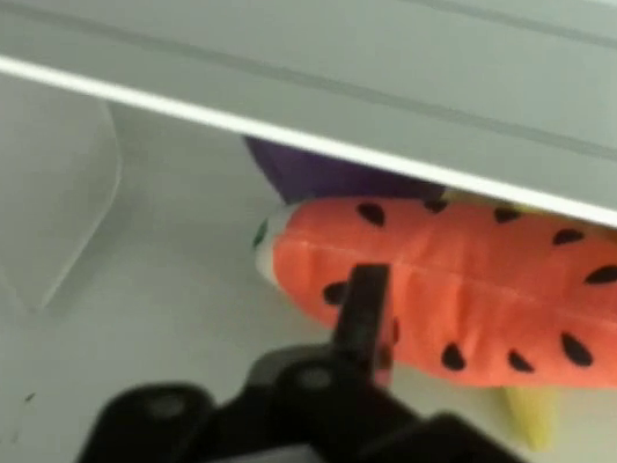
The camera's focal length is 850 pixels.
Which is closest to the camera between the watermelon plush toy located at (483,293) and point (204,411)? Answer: Point (204,411).
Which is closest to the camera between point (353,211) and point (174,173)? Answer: Point (353,211).
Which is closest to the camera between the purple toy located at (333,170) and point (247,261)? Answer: The purple toy located at (333,170).
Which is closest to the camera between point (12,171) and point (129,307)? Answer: Point (12,171).
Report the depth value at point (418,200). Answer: About 264mm.
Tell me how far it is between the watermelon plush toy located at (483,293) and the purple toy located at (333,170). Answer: About 65mm.
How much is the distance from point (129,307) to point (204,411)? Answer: About 295mm.
